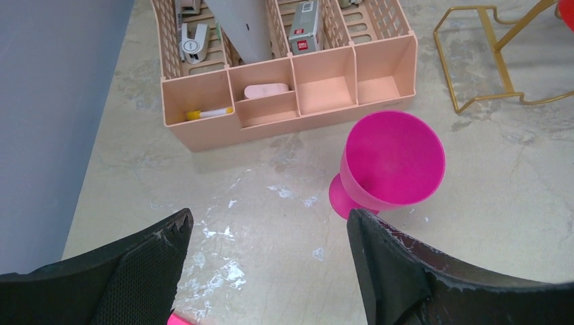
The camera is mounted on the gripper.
Operator: Estimate the camera's range to the surface at (122, 137).
Robot: 0.431 metres or so.
Operator: The surface at (139, 55) is how far from the camera?
Robot: About 0.474 metres from the camera.
Operator: Find the depth of the surface at (371, 164).
Robot: It's roughly 0.328 metres from the lens.
Operator: Determine the distance from the surface at (417, 84) to the surface at (262, 141).
Robot: Approximately 0.257 metres.
